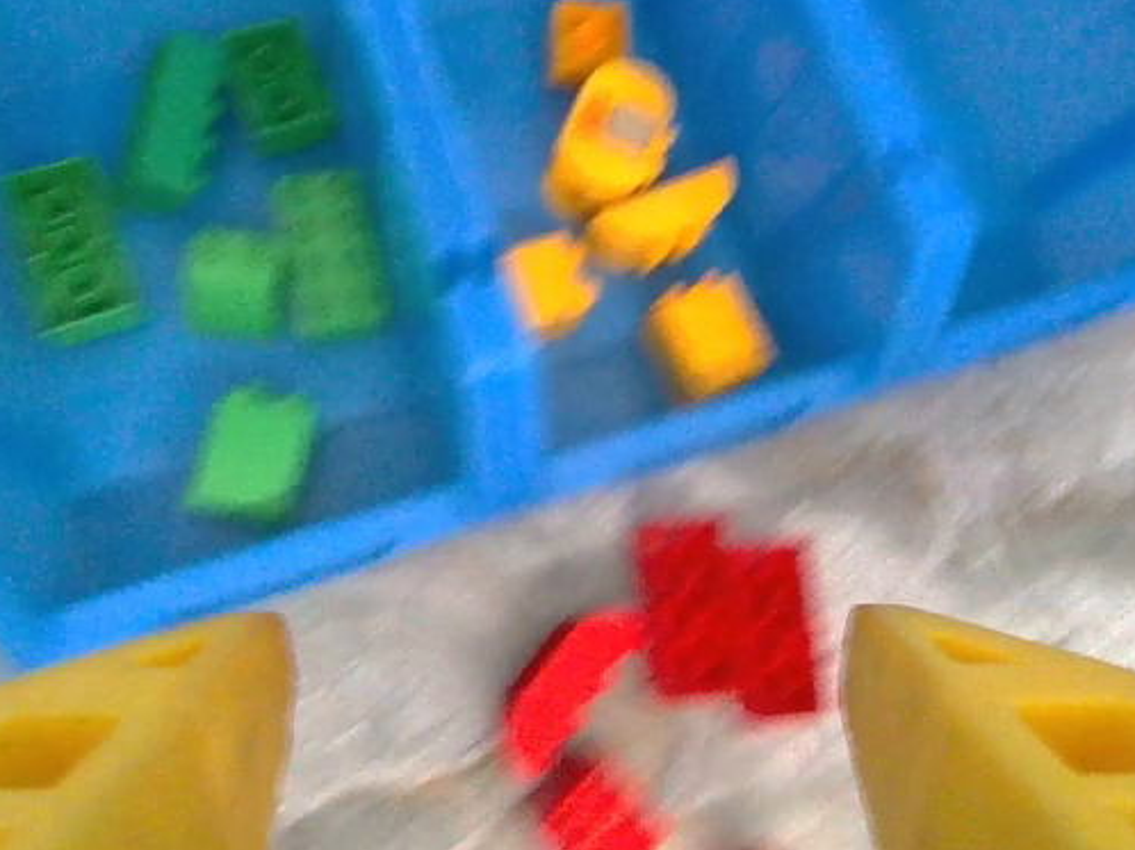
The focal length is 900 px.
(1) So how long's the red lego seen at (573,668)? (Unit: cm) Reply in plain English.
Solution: Based on the photo, the length of the red lego seen at (573,668) is estimated at 5.9 cm.
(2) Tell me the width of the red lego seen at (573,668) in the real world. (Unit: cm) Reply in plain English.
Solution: A grasp on the red lego seen at (573,668) requires a jaw opening of about 2.4 cm.
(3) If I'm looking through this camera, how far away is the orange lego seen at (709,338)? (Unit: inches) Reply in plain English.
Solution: The distance between the lens and the orange lego seen at (709,338) is 13.5 in.
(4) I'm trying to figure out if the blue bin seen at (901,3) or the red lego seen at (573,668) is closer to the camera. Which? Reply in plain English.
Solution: Out of the blue bin seen at (901,3) and the red lego seen at (573,668), closest to the camera is the red lego.
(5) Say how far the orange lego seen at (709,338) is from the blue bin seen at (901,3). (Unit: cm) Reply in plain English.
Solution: The distance separating the orange lego seen at (709,338) and the blue bin seen at (901,3) is roughly 23.7 cm.
